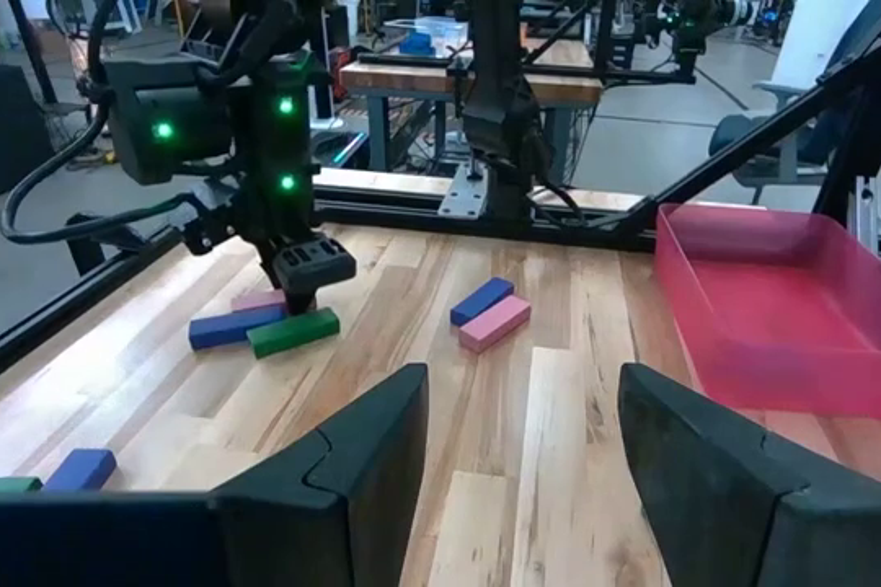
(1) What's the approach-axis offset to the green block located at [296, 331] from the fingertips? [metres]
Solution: 0.313 metres
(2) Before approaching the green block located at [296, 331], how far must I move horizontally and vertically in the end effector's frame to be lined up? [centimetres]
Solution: 16.8 centimetres to the left, 12.4 centimetres down
